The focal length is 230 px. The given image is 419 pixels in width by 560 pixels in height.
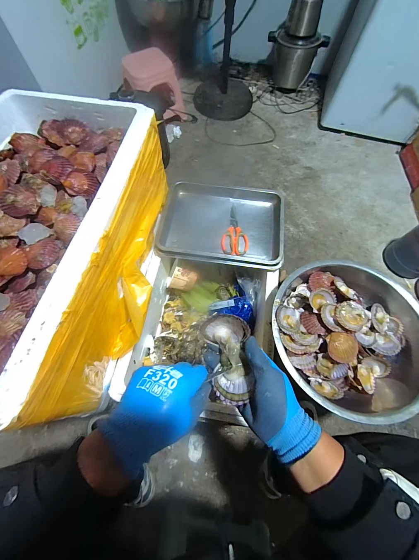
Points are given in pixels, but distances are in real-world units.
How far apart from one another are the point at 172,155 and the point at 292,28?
3.222 ft

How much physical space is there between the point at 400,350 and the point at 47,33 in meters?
1.697

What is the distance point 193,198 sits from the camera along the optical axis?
2.631 ft

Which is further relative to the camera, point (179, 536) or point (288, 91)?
point (288, 91)

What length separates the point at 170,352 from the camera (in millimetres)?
713

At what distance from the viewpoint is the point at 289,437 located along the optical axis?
0.294 m

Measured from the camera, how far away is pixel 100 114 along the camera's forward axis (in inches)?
22.86

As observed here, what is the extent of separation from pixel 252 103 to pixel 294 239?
1068 millimetres

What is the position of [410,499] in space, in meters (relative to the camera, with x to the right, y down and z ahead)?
(0.211, 0.229, 0.243)

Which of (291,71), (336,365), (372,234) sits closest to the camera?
(336,365)

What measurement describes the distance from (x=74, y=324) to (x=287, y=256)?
36.15 inches

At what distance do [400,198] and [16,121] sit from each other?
158.9cm

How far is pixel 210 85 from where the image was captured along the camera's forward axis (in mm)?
1474

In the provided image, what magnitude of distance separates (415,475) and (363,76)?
1.650 metres

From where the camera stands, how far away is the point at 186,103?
1.410 meters

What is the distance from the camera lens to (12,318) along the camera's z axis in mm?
458

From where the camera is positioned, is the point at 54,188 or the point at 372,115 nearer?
the point at 54,188

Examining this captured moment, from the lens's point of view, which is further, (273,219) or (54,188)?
(273,219)

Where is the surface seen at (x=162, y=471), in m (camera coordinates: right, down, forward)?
(-0.147, 0.592, 0.720)

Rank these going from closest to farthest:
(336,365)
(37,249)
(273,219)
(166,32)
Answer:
(37,249), (336,365), (273,219), (166,32)

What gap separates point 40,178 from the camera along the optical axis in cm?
49.2

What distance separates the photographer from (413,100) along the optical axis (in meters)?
1.174

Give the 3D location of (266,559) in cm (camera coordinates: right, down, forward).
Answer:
(7.6, 37.1, 30.9)
